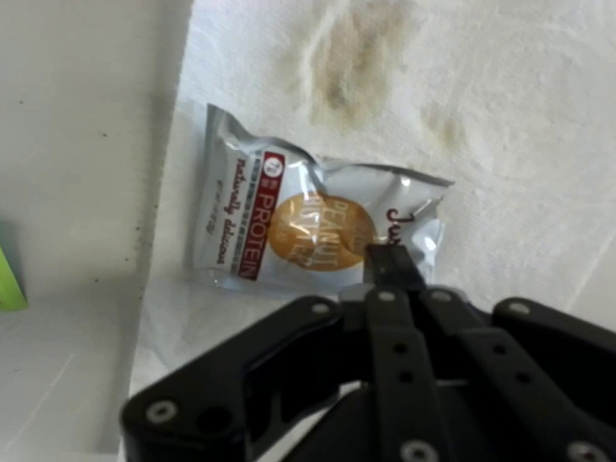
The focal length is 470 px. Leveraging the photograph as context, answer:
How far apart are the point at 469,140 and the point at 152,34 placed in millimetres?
120

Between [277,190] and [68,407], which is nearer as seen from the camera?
[277,190]

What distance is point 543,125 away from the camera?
0.584ft

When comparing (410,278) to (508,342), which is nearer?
(508,342)

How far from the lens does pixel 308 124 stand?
17.5 cm

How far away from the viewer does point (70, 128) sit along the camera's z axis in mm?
172

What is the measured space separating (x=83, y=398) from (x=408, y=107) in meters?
0.196

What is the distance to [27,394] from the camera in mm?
219

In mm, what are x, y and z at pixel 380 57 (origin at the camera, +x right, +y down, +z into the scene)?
(26, -61, 166)

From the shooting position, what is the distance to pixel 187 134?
0.174m

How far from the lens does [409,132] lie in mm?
177

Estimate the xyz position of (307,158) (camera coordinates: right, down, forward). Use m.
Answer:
(0.000, -0.026, 0.166)

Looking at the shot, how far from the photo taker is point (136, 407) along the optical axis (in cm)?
8.7

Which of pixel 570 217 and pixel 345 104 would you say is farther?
pixel 570 217

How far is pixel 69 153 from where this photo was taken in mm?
176

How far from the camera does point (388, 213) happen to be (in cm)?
17.6

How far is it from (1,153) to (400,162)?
150 millimetres

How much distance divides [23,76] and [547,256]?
0.214 metres

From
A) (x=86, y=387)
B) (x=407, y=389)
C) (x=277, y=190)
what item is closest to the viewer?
(x=407, y=389)

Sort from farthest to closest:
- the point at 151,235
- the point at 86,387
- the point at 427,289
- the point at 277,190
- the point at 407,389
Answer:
the point at 86,387, the point at 151,235, the point at 277,190, the point at 427,289, the point at 407,389

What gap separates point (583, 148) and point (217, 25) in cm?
14.3

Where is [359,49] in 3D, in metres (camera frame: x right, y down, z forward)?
(0.018, -0.063, 0.165)

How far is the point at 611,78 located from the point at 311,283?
0.132 metres
